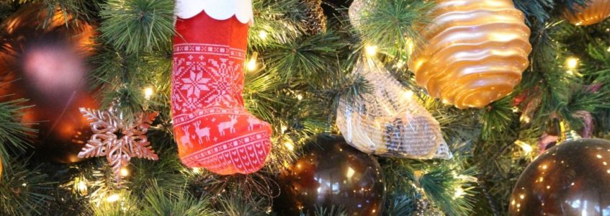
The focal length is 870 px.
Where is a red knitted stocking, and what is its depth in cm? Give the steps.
Position in the image: (214, 98)
Edge pixels: (200, 13), (227, 173)
Size in pixels = √((227 - 200)² + (173 - 13)²) = 162 px
Real size ≈ 32.8 cm
Depth = focal length × real size / size in pixels = 870 × 32.8 / 162 = 176.1 cm
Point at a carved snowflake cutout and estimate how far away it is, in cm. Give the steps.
Position in the image: (118, 138)
Edge pixels: (93, 132), (158, 156)
Size in pixels = √((158 - 93)² + (156 - 132)²) = 69 px
Real size ≈ 14.1 cm
Depth = focal length × real size / size in pixels = 870 × 14.1 / 69 = 177.8 cm
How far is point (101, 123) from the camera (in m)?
1.766
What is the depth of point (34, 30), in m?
1.788
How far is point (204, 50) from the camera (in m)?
1.766
